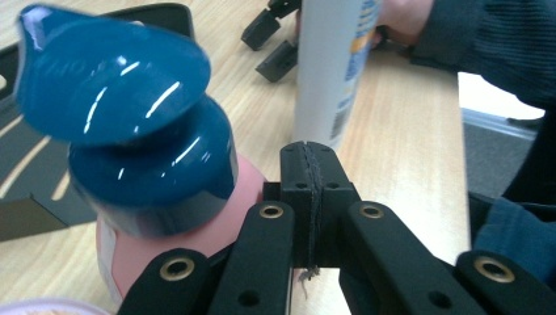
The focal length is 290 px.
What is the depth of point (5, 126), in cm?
23.9
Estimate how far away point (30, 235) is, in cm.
18.1
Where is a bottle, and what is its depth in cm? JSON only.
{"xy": [338, 22], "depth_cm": 13.5}
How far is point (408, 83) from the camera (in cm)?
28.8
